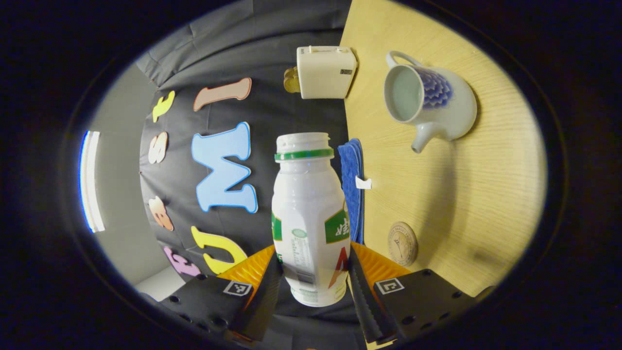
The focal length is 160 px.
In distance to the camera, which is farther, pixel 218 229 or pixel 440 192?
pixel 218 229

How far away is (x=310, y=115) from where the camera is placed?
1.713ft

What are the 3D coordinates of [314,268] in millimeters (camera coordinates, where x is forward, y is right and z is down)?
(91, 2, 72)

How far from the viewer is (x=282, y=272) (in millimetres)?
106

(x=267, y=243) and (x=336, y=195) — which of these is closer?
(x=336, y=195)

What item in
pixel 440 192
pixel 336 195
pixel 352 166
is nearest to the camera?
pixel 336 195

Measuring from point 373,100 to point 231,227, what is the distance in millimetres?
713

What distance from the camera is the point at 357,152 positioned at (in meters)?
0.413

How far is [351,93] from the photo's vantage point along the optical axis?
404 mm

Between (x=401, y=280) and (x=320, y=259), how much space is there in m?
0.056

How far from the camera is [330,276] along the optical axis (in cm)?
9.6

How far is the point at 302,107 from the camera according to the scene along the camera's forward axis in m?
0.515

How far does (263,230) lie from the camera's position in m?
0.579

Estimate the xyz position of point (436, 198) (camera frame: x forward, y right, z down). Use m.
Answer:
(0.141, 0.152, 0.030)

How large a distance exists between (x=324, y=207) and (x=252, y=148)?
53.8 centimetres

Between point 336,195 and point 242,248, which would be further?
point 242,248

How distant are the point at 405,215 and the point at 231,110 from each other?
2.294 feet

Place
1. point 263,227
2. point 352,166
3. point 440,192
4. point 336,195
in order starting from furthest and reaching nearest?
point 263,227 > point 352,166 > point 440,192 > point 336,195

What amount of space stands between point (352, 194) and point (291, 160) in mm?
371

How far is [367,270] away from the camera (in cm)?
8.5

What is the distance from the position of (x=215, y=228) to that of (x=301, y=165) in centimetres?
71.4

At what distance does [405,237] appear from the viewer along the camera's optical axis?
205 millimetres

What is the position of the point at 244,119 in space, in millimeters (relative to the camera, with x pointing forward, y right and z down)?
(538, -265, -258)
